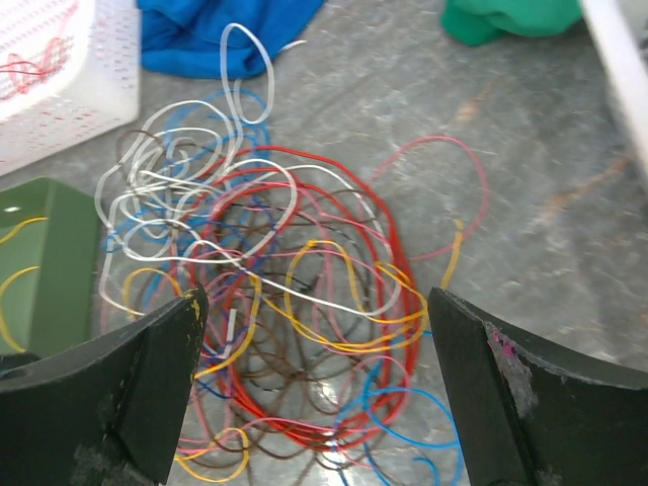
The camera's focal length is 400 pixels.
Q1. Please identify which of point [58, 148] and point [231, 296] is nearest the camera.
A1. point [231, 296]

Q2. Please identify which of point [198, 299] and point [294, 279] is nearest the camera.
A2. point [198, 299]

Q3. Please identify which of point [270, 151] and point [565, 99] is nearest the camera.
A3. point [565, 99]

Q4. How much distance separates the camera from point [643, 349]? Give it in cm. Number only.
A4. 24

